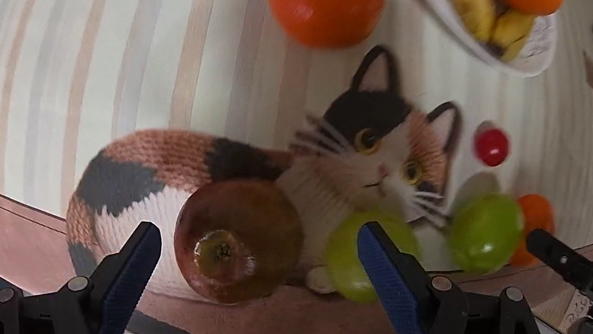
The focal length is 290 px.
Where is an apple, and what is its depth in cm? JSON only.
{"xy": [238, 232], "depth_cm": 11.5}
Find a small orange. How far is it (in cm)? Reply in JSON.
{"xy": [326, 0], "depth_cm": 12.0}
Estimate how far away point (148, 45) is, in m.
0.165
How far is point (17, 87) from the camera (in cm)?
16.3
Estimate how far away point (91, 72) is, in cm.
16.5
